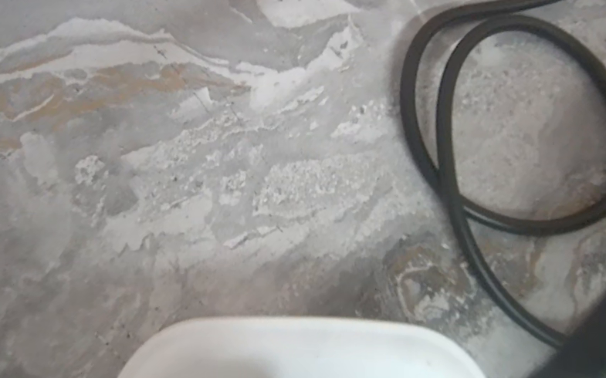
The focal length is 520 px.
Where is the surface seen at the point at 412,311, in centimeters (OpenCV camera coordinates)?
(3.2, 3.4, 15.8)

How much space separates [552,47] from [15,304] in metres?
0.189

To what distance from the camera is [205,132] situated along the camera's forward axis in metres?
0.158

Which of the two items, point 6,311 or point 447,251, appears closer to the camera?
point 6,311

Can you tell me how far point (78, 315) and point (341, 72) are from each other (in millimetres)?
105

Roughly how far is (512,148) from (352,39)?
6.3 centimetres

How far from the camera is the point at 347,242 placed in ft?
0.521

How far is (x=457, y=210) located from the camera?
163 mm

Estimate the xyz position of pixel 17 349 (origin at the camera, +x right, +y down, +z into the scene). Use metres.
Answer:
(-0.077, 0.040, 0.137)

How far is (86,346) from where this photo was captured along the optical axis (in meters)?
0.141

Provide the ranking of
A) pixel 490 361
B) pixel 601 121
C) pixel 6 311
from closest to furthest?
pixel 6 311
pixel 490 361
pixel 601 121

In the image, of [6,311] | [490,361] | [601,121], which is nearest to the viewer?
[6,311]

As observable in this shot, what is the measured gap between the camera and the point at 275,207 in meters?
0.157

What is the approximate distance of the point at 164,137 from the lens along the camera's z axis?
156 millimetres

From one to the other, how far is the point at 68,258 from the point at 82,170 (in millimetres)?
24

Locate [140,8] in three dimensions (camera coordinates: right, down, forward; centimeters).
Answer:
(-5.2, -5.4, 16.2)

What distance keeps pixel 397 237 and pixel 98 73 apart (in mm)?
104

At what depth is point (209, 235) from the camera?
152 mm

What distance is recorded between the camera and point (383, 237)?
6.35 inches

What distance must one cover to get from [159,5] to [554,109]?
13.7 centimetres

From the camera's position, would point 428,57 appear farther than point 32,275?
Yes

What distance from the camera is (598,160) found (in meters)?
0.180

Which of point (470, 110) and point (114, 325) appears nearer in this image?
point (114, 325)
